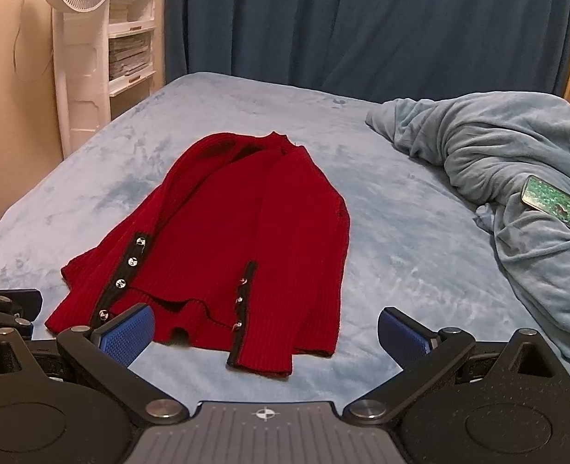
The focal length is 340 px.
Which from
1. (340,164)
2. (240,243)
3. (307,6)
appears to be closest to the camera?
(240,243)

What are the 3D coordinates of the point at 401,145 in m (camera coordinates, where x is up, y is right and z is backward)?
(0.284, 0.390, -1.079)

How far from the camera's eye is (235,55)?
1.460m

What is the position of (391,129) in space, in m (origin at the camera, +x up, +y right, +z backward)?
(0.356, 0.376, -1.136)

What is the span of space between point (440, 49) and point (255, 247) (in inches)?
55.73

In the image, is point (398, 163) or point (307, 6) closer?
point (398, 163)

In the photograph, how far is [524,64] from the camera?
1292mm

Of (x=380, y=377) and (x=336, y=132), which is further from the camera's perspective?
(x=336, y=132)

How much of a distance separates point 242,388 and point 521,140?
31.33 inches

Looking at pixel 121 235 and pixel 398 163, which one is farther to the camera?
pixel 398 163

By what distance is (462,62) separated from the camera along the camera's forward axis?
4.410 ft

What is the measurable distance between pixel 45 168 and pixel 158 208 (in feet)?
3.431

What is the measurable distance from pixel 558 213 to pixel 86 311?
822 millimetres

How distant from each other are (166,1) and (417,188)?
1.391m

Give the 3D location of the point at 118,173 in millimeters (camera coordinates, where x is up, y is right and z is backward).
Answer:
(124, -357, -671)

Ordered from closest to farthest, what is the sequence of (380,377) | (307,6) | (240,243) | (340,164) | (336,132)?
(380,377) → (240,243) → (340,164) → (336,132) → (307,6)

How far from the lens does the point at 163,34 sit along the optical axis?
1392mm

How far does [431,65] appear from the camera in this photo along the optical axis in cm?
137.7

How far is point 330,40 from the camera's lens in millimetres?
1412

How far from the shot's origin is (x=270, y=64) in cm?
147.3

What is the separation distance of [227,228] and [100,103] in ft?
3.188

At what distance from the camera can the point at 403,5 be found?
1.238 meters

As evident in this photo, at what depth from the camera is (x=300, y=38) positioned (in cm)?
142.1
